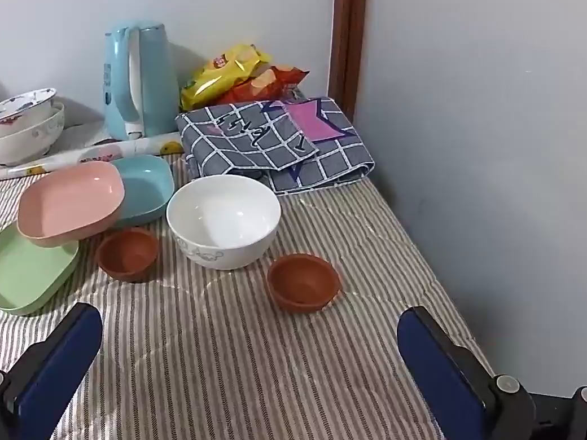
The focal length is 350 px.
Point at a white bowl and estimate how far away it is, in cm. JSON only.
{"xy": [222, 218], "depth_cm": 41.6}
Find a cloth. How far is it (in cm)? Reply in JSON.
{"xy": [213, 399], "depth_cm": 26.8}
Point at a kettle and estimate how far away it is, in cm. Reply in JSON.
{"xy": [141, 91], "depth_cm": 53.0}
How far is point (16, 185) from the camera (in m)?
0.51
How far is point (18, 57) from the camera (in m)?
0.56
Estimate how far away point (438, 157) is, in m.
0.50
